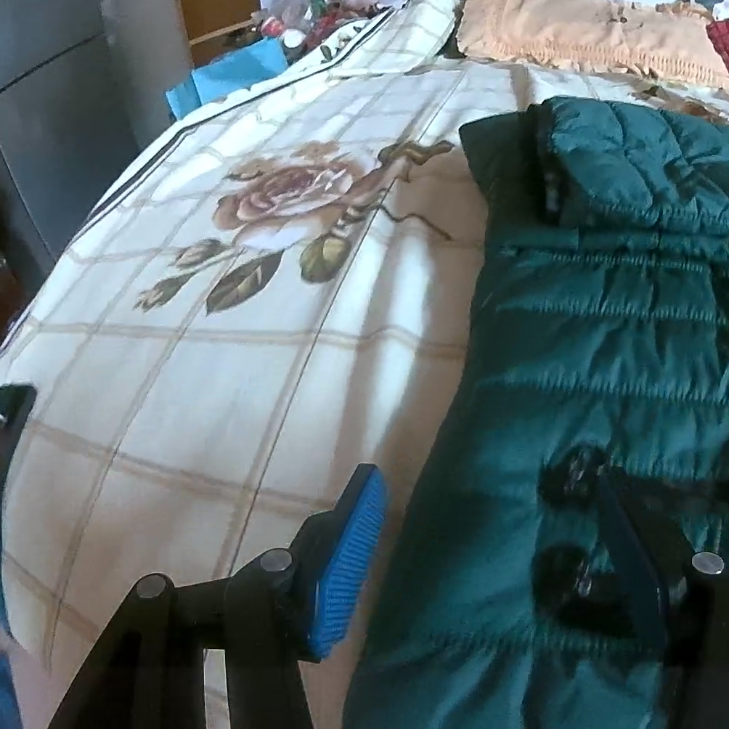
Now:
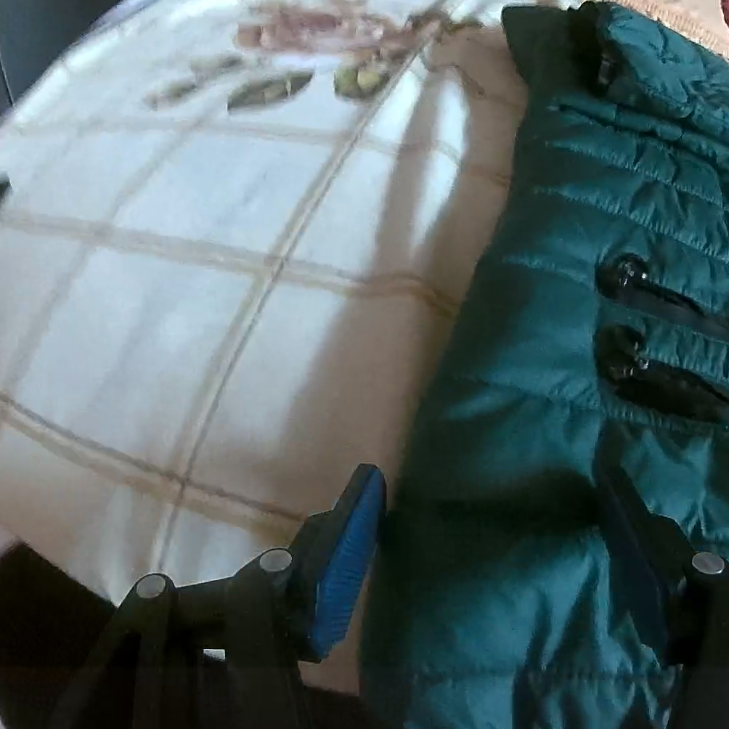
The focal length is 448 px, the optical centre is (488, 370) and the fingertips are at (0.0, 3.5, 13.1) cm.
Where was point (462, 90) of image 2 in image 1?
[425, 244]
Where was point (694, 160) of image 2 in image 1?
[680, 266]
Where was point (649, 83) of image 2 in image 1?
[602, 197]
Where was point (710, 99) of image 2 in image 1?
[685, 184]
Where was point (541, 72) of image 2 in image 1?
[494, 208]
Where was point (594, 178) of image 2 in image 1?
[545, 350]
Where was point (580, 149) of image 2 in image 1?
[535, 306]
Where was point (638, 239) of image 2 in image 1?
[597, 418]
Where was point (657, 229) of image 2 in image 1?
[625, 391]
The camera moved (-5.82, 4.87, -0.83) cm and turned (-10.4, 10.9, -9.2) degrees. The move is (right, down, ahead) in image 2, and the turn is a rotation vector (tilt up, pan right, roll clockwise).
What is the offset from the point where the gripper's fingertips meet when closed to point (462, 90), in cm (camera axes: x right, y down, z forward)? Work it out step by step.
Match in image 1: (425, 244)
Lens distortion: significant, but it mostly cancels in the depth
With the camera's turn undone = (425, 244) rotated by (10.4, -10.9, 9.2) degrees = (357, 125)
Shift in x = 357 - 462 = -105 px
Pixels from centre = 357 - 488 = -131 px
Depth = (focal length · move right - pixels from centre · move ahead) / shift = (448 · (-5.82) - (-131) · (-0.83)) / (-105) = (-2607.36 - 108.73) / (-105) = -2716.09 / (-105) = 25.9 cm
Right of the camera ≈ -1.7 cm
Down from the camera ≈ -18.8 cm
Offset = (right, down, depth) - fingertips = (-1.7, -18.8, 25.9) - (0.0, 3.5, 13.1) = (-1.7, -22.3, 12.8) cm
Between the fingers? no
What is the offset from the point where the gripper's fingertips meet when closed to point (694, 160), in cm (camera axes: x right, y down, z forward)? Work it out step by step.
Match in image 1: (680, 266)
Lens distortion: too large to triangulate
Estimated depth ≈ 24.2 cm
Right of the camera ≈ 13.2 cm
Down from the camera ≈ -13.4 cm
Offset = (right, down, depth) - fingertips = (13.2, -13.4, 24.2) - (0.0, 3.5, 13.1) = (13.2, -16.9, 11.1) cm
Between the fingers? no
